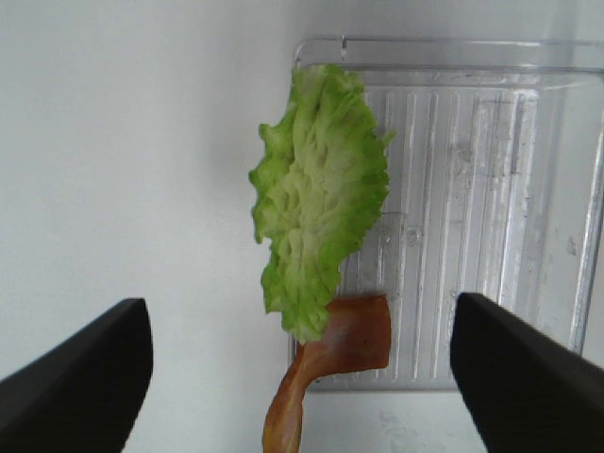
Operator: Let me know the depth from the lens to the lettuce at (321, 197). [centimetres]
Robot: 21.1 centimeters
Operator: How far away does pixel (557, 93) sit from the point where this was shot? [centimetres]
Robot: 24.0 centimeters
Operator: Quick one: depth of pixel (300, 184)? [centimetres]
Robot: 18.6 centimeters
